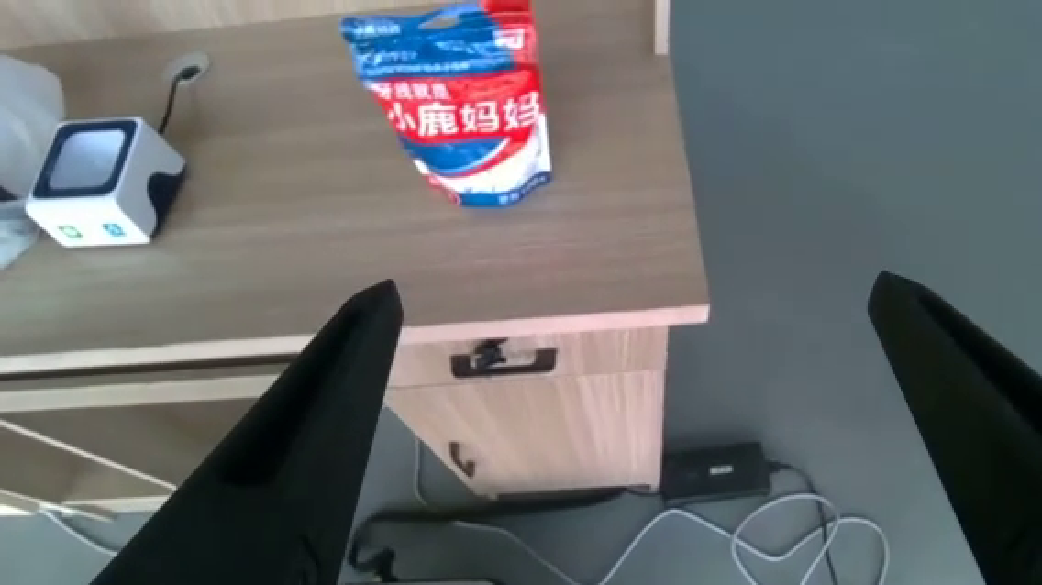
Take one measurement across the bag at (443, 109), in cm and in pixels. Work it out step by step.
Real span ~ 13.5 cm
Endpoints: (387, 116), (542, 97)
Span in pixels = sqrt((542 - 387)**2 + (116 - 97)**2) = 156 px
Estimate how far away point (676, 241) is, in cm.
55.4
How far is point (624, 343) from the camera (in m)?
0.598
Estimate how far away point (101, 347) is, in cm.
54.1
